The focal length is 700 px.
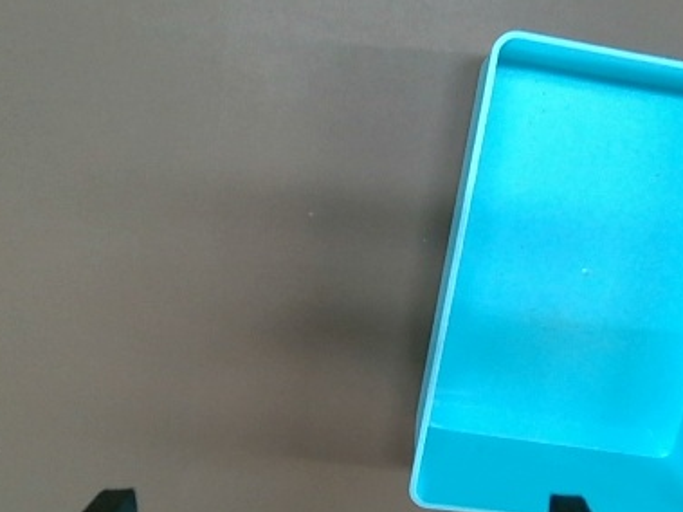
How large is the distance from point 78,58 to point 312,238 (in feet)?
0.698

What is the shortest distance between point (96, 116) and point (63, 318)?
0.161 metres

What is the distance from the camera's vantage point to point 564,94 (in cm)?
50.2

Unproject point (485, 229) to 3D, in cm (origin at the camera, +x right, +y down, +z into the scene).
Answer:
(11.1, -2.0, 53.1)

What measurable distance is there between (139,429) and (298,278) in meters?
0.187

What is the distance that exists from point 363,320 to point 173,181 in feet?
0.588

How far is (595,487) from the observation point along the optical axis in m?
0.517

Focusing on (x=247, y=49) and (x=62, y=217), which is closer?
(x=247, y=49)

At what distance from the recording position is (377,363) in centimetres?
56.2

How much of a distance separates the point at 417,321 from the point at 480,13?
0.237 meters

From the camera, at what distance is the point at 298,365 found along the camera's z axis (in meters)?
0.566

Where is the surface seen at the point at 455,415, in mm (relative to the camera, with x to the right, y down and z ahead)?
(94, 132, 569)

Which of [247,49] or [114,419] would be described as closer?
[247,49]

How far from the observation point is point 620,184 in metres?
0.516

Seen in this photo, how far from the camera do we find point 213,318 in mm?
560

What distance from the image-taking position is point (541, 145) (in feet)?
1.681

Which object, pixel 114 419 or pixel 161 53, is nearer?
pixel 161 53

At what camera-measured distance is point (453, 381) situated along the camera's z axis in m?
0.562

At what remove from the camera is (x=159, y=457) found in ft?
1.940

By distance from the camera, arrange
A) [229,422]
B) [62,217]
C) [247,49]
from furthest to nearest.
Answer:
[229,422], [62,217], [247,49]

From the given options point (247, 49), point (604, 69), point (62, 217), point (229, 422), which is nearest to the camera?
point (604, 69)

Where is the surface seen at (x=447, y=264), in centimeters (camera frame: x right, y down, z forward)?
(7.8, 0.6, 50.8)

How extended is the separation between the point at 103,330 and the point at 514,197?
1.111 feet
